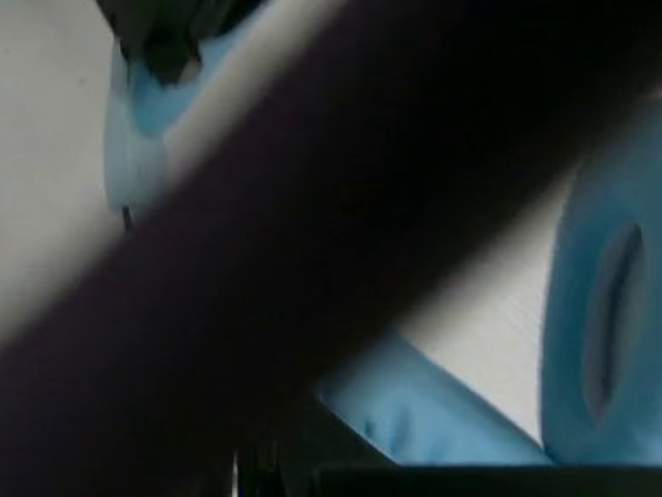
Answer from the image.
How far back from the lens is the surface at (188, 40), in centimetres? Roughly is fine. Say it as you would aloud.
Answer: Fourteen centimetres
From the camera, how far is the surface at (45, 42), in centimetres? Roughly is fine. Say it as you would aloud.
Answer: Forty-one centimetres
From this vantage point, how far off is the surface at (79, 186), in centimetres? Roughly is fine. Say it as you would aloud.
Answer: Thirty-nine centimetres
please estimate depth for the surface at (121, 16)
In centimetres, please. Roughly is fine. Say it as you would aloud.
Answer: Fourteen centimetres
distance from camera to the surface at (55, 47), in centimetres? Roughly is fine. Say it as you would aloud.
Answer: Forty-one centimetres
